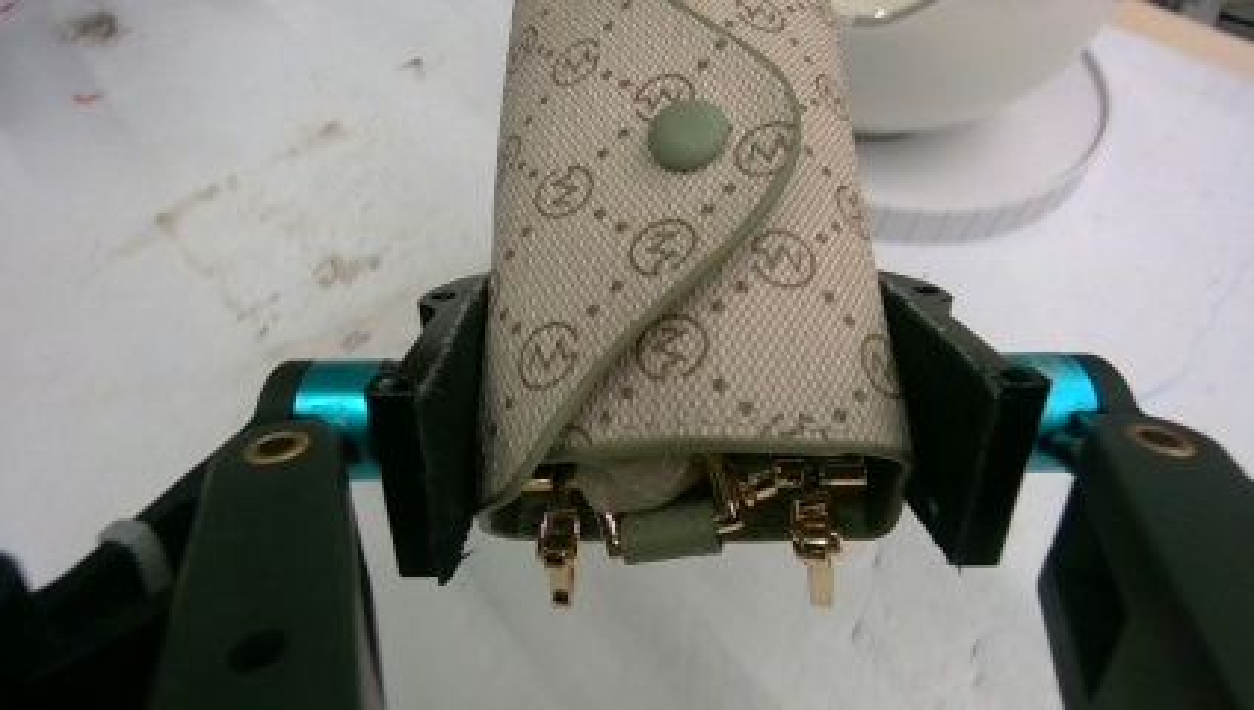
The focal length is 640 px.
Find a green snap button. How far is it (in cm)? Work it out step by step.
Location: (690, 128)
Edges: (649, 136), (726, 136)
Apparent size = 726 - 649 = 77 px
Real size: about 1.1 cm
Distance = focal length * real size / apparent size = 640 * 1.1 / 77 = 9.1 cm
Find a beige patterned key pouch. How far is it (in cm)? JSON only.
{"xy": [690, 371], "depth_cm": 8.5}
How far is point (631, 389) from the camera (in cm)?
8.6
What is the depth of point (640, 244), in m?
0.091
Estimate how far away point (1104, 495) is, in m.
0.067
